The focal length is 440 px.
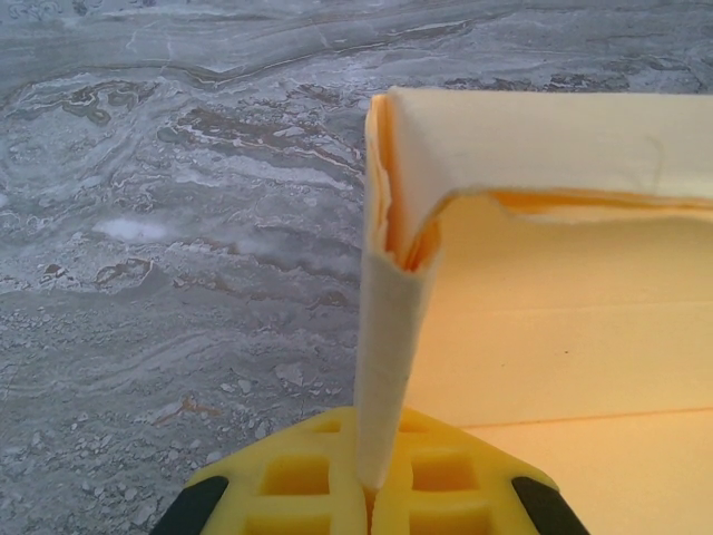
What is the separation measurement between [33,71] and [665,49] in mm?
431

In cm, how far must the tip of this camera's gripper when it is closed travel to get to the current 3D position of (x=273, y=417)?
5.9

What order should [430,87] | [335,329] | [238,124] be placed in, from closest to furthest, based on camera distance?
[335,329], [238,124], [430,87]

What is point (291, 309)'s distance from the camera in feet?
0.552

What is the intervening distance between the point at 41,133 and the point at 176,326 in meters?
0.163

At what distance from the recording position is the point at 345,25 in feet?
1.077

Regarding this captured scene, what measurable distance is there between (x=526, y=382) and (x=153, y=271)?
147 millimetres

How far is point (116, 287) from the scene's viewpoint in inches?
6.85

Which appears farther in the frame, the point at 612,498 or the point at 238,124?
the point at 238,124

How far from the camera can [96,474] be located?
0.428ft

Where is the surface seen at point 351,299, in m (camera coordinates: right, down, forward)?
(-0.004, 0.012, 0.171)

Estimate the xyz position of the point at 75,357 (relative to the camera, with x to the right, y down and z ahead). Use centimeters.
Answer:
(-10.3, 3.2, 15.5)

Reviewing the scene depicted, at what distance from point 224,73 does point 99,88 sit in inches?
3.00

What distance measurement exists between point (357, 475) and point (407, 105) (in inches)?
2.13

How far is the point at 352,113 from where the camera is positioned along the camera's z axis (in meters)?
0.253

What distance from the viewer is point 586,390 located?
12.3 cm

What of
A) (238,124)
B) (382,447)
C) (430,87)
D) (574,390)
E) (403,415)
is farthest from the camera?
(430,87)

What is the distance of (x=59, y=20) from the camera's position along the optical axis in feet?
1.083

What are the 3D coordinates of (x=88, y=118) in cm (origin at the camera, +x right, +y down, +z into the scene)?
(-15.7, -8.6, 24.8)

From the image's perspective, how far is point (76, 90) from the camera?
0.876 feet

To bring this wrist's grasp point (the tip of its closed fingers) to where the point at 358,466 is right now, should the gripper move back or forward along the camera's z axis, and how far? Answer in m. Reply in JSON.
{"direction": "back", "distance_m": 0.028}

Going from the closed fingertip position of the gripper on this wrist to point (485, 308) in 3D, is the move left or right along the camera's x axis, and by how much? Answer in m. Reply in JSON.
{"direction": "right", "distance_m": 0.027}

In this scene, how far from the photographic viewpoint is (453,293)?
97 millimetres

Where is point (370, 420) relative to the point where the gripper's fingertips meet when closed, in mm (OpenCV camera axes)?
(0, -14, -34)

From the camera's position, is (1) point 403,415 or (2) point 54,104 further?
(2) point 54,104

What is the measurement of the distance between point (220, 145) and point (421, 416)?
0.196 meters

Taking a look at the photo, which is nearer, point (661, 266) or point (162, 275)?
point (661, 266)
